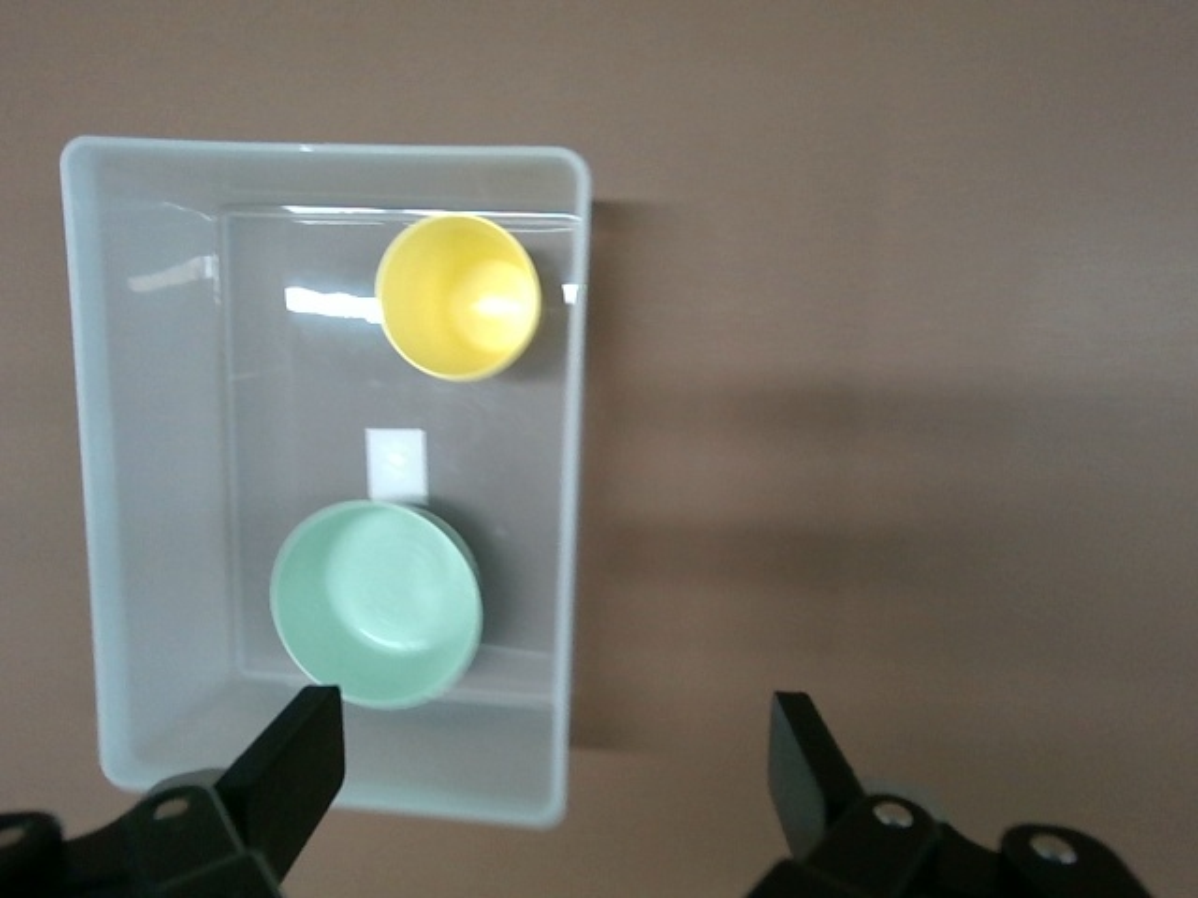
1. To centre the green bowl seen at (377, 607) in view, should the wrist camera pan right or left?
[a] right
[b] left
[b]
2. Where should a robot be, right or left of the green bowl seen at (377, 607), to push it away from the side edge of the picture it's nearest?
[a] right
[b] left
[b]
